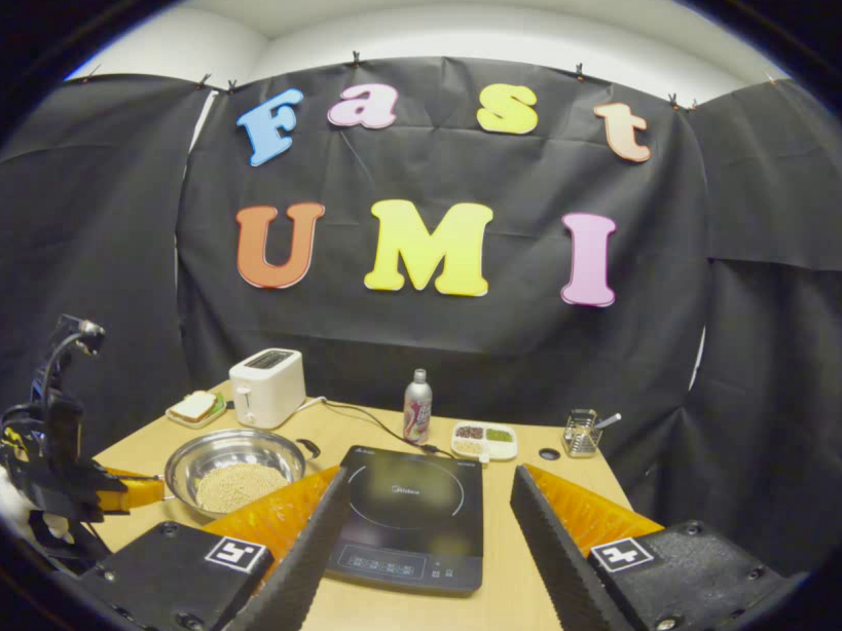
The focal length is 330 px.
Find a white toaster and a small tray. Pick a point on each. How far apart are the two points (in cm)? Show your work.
White toaster: pixel (266, 377), depth ≈ 70.6 cm
Small tray: pixel (500, 449), depth ≈ 70.5 cm
Gap in the image plane ≈ 57.0 cm
Depth gap = 70.6 − 70.5 = 0.1 cm
Total distance = √(gap in the image plane² + depth gap²) = √(57.0² + 0.1²) = 57.0 cm
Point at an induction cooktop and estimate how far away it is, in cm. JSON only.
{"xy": [408, 545], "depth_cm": 38.5}
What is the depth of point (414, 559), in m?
0.36
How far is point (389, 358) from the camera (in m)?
0.98
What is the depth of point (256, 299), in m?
0.99
